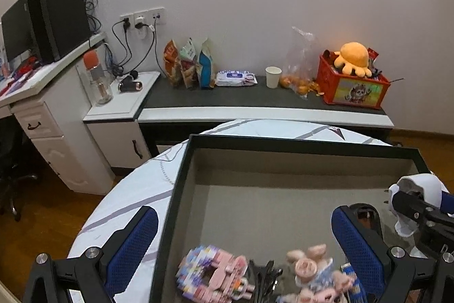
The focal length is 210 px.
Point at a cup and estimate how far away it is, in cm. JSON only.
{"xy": [273, 72], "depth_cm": 92.0}
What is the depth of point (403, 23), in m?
0.742
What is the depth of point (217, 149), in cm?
21.5
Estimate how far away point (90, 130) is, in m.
0.807
